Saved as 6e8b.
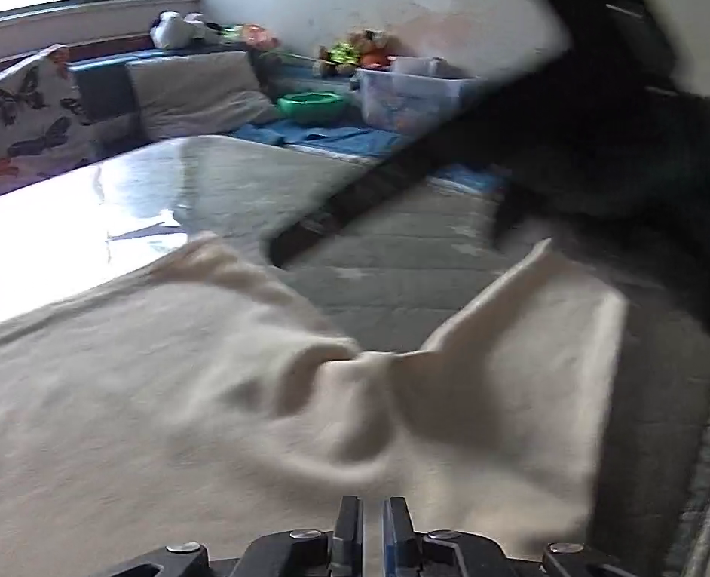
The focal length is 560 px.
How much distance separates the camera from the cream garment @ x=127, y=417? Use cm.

23.6 centimeters

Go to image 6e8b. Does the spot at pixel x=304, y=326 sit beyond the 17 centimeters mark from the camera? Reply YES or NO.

YES

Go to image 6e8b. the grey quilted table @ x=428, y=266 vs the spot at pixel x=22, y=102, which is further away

the spot at pixel x=22, y=102

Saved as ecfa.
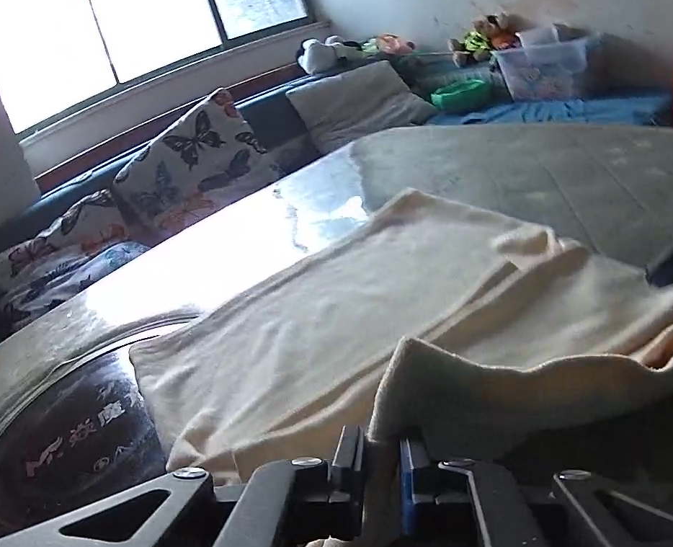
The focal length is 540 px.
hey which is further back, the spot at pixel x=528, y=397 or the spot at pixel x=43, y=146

the spot at pixel x=43, y=146

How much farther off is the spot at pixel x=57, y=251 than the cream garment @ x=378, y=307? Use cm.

147.6 centimeters

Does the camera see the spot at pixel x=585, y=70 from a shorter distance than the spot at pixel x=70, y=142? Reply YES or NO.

YES

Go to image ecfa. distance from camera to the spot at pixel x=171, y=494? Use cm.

8.7 centimeters

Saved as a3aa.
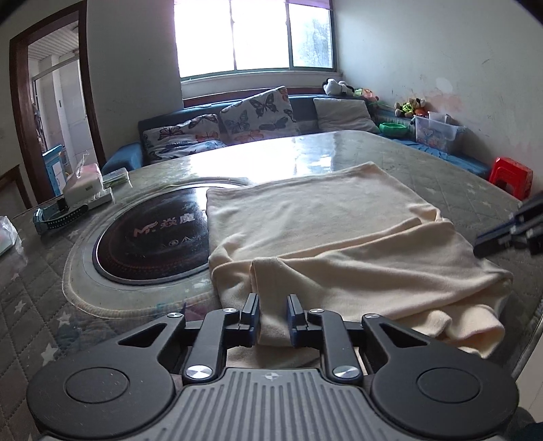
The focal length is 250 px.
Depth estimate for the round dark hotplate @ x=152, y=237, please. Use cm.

29.6 centimeters

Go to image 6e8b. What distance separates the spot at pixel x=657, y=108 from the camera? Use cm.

17.4 centimeters

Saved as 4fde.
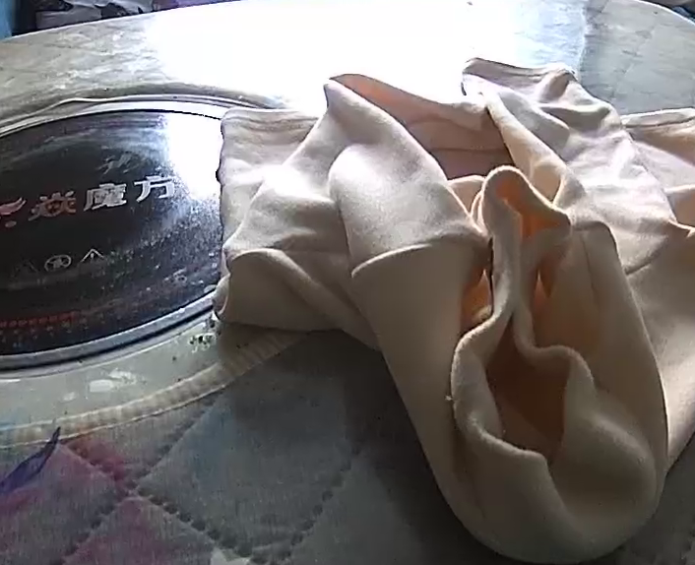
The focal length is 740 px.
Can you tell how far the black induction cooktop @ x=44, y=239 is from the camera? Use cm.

32.3 centimeters

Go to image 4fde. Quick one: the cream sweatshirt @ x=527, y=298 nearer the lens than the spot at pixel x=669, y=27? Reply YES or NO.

YES

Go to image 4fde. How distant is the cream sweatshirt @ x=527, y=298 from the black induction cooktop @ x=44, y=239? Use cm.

22.5 centimeters

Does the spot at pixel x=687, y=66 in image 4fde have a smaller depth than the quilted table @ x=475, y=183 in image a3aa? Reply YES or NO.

NO

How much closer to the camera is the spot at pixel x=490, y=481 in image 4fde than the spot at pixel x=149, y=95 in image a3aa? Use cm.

151.9 centimeters

